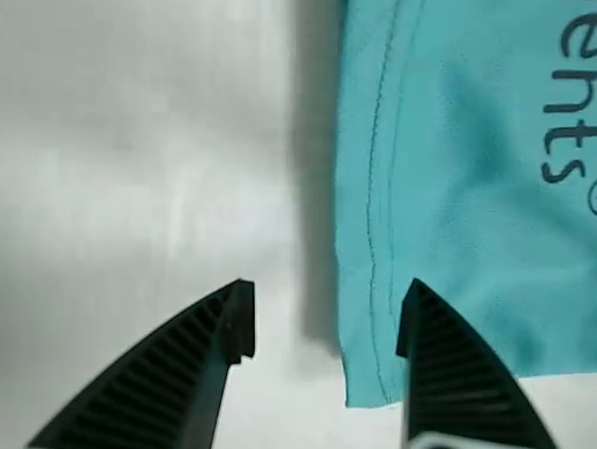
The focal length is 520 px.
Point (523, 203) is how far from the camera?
Roughly 16.7 cm from the viewpoint.

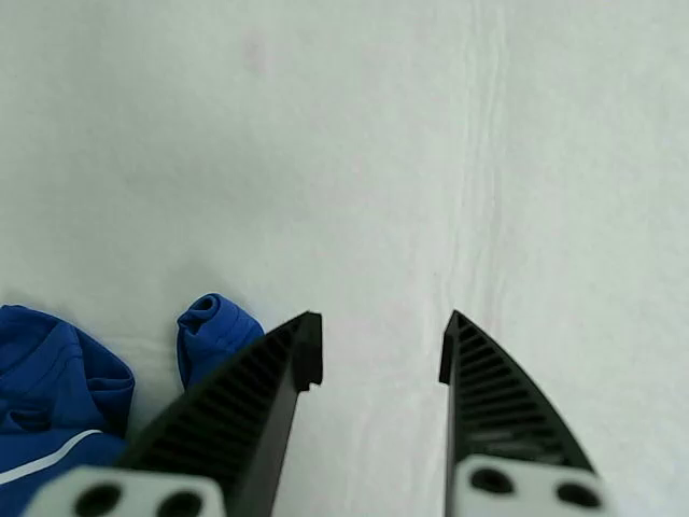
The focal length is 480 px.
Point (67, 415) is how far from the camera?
Roughly 22.8 cm from the viewpoint.

